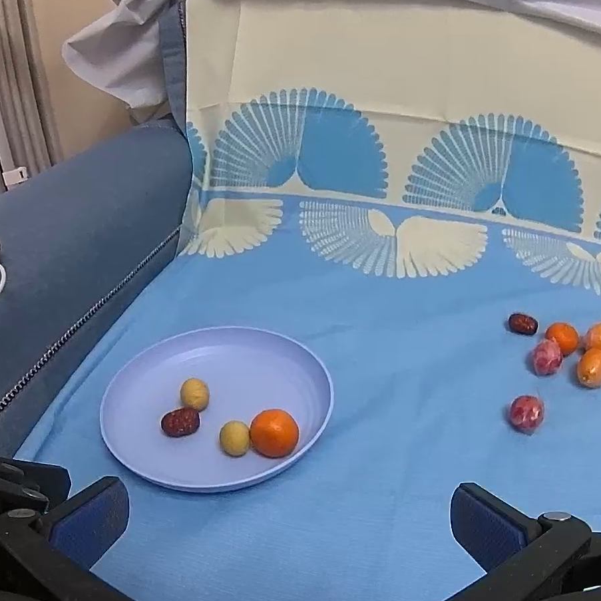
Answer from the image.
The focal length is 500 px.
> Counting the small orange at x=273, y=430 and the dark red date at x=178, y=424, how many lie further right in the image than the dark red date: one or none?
One
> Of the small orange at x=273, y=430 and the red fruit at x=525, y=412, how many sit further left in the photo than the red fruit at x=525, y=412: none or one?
One
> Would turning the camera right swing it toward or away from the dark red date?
Away from
